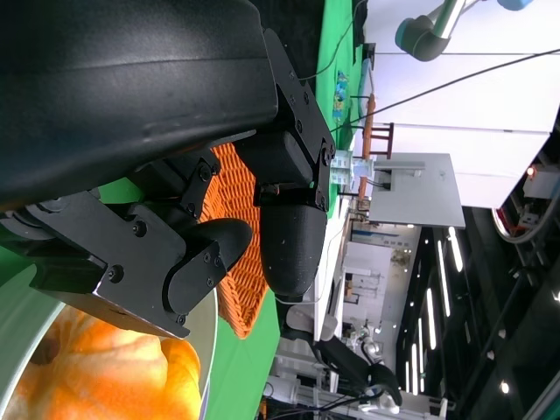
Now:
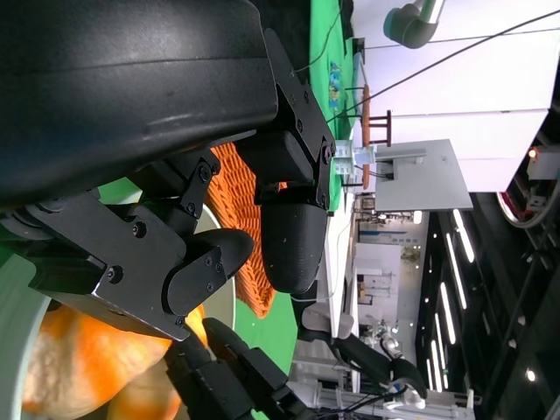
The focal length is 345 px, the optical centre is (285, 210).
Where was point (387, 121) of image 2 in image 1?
[389, 133]
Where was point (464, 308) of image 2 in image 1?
[447, 315]
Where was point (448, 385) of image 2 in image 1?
[424, 388]
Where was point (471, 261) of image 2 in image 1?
[459, 270]
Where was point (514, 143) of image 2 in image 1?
[513, 162]
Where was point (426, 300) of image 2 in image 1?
[411, 304]
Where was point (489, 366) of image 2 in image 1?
[466, 374]
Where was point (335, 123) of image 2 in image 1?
[337, 134]
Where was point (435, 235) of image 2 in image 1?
[426, 241]
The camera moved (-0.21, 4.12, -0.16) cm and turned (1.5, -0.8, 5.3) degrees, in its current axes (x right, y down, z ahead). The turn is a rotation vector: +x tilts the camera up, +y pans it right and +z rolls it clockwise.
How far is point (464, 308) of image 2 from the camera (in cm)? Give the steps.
Match in image 1: (447, 315)
Lens distortion: small
Corrected for the turn = (447, 315) rotated by (-1.5, 0.8, -5.3) degrees = (464, 310)
Parallax in y = 310 - 308 = 2 px, too small to triangulate
Depth ≈ 556.0 cm
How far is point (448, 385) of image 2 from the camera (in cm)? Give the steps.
Match in image 1: (424, 388)
Lens distortion: small
Corrected for the turn = (424, 388) rotated by (-1.5, 0.8, -5.3) degrees = (448, 387)
Parallax in y = 387 - 385 = 2 px, too small to triangulate
Depth ≈ 565.6 cm
